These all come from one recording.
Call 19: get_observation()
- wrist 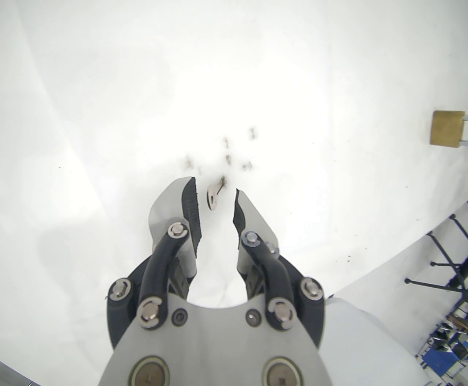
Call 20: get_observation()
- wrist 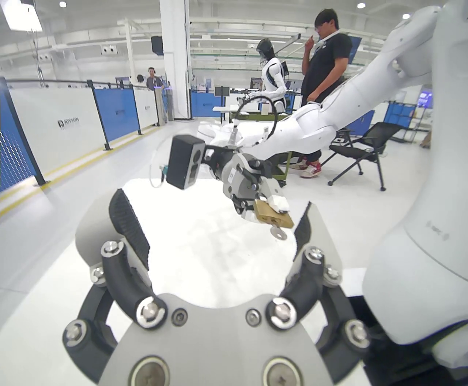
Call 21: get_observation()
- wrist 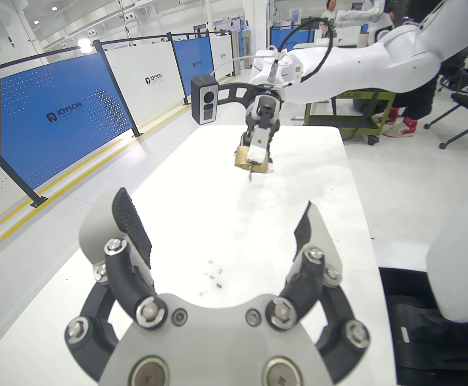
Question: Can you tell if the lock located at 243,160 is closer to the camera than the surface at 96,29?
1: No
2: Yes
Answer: 2

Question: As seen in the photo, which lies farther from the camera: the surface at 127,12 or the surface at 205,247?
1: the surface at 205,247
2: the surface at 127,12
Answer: 2

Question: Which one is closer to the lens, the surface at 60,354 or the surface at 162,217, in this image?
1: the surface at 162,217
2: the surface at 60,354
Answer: 2

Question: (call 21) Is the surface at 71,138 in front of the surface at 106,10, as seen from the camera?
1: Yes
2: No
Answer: 1

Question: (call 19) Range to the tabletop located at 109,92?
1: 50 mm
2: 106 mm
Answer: 2

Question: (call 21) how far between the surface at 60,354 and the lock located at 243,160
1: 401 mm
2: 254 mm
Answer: 1

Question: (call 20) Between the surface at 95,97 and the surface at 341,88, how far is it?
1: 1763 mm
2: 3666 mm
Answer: 2

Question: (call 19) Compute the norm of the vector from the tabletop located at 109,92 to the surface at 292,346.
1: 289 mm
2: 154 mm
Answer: 2

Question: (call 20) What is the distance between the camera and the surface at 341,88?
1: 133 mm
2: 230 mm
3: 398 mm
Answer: 3

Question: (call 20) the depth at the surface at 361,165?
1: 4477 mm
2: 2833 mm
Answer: 2

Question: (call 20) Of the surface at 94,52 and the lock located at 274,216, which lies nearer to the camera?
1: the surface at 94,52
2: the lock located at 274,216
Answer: 2

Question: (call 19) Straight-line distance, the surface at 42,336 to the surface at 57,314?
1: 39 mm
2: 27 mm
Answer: 1

